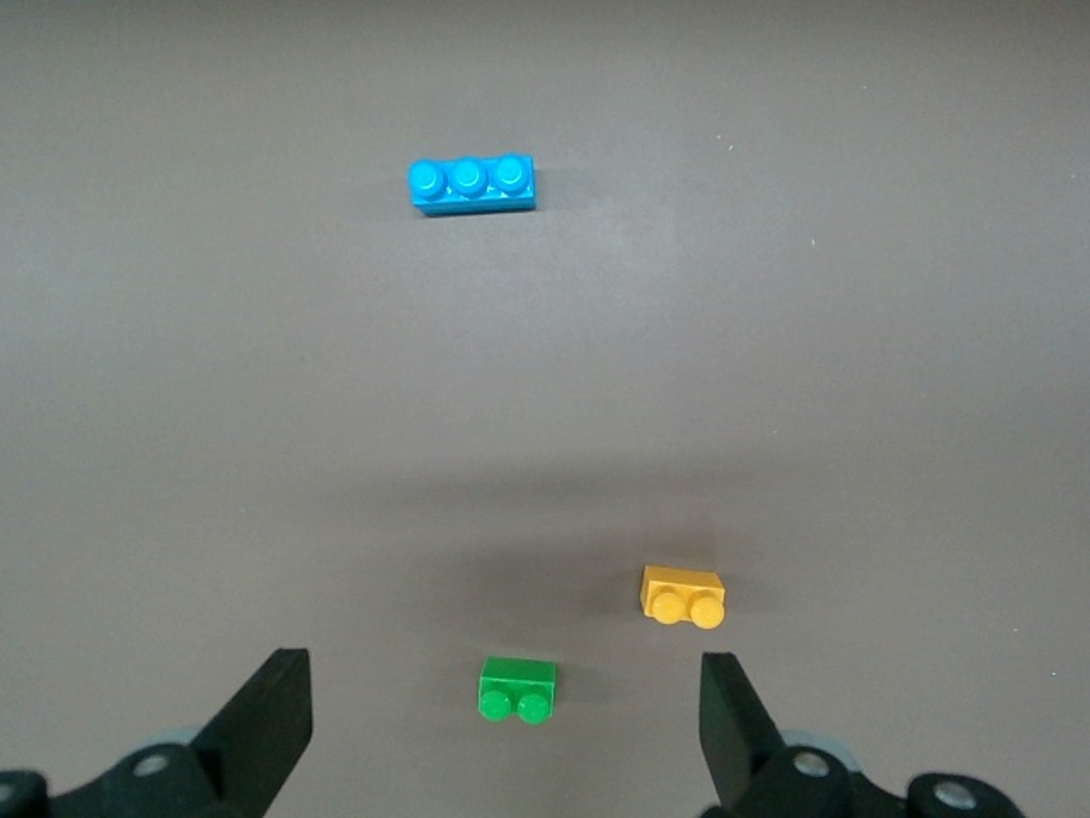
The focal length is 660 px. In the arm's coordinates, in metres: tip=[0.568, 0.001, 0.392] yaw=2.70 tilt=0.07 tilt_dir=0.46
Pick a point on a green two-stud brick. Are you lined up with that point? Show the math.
Green two-stud brick: at (516, 685)
Where the gripper would land: (558, 423)
Error right in the picture: about -0.037 m
Error up in the picture: about -0.217 m
Picture right, in the arm's axes = (cos(yaw), sin(yaw)) = (cos(2.70), sin(2.70)) = (-0.904, 0.427)
Picture up, in the arm's axes = (-sin(yaw), cos(yaw)) = (-0.427, -0.904)
Move = error right * picture right + error up * picture up = -0.037 * (-0.904, 0.427) + (-0.217) * (-0.427, -0.904) = (0.126, 0.180) m
Target = tip + move = (0.568, 0.001) + (0.126, 0.180) = (0.694, 0.181) m
Distance to move = sqrt(0.126^2 + 0.180^2) = 0.220 m
Lined up (within 0.02 m)? 0.220 >= 0.02, so no
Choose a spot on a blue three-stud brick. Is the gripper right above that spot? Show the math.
Blue three-stud brick: at (470, 183)
Where the gripper would land: (558, 423)
Error right in the picture: about -0.060 m
Error up in the picture: about 0.185 m
Picture right, in the arm's axes = (cos(yaw), sin(yaw)) = (cos(2.70), sin(2.70)) = (-0.904, 0.427)
Picture up, in the arm's axes = (-sin(yaw), cos(yaw)) = (-0.427, -0.904)
Move = error right * picture right + error up * picture up = -0.060 * (-0.904, 0.427) + 0.185 * (-0.427, -0.904) = (-0.025, -0.193) m
Target = tip + move = (0.568, 0.001) + (-0.025, -0.193) = (0.543, -0.192) m
Distance to move = sqrt((-0.025)^2 + (-0.193)^2) = 0.195 m
Lined up (within 0.02 m)? 0.195 >= 0.02, so no
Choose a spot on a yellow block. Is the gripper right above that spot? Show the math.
Yellow block: at (675, 595)
Where the gripper would land: (558, 423)
Error right in the picture: about 0.092 m
Error up in the picture: about -0.134 m
Picture right, in the arm's axes = (cos(yaw), sin(yaw)) = (cos(2.70), sin(2.70)) = (-0.904, 0.427)
Picture up, in the arm's axes = (-sin(yaw), cos(yaw)) = (-0.427, -0.904)
Move = error right * picture right + error up * picture up = 0.092 * (-0.904, 0.427) + (-0.134) * (-0.427, -0.904) = (-0.026, 0.160) m
Target = tip + move = (0.568, 0.001) + (-0.026, 0.160) = (0.542, 0.161) m
Distance to move = sqrt((-0.026)^2 + 0.160^2) = 0.162 m
Lined up (within 0.02 m)? 0.162 >= 0.02, so no
